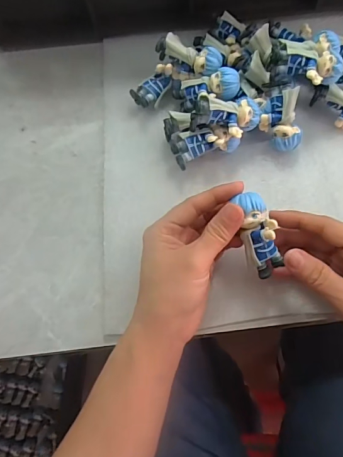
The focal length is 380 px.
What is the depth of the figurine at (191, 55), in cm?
36.2
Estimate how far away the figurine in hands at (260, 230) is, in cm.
27.6
